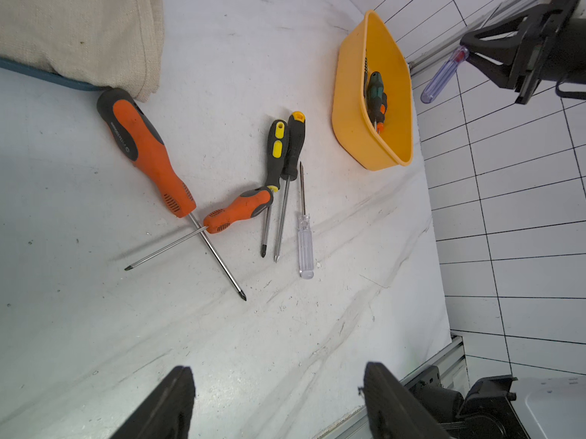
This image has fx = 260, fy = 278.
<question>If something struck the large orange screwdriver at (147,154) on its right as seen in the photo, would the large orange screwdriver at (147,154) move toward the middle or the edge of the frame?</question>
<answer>The edge.</answer>
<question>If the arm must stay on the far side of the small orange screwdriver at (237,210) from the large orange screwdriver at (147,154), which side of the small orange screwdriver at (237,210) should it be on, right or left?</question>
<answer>Right.</answer>
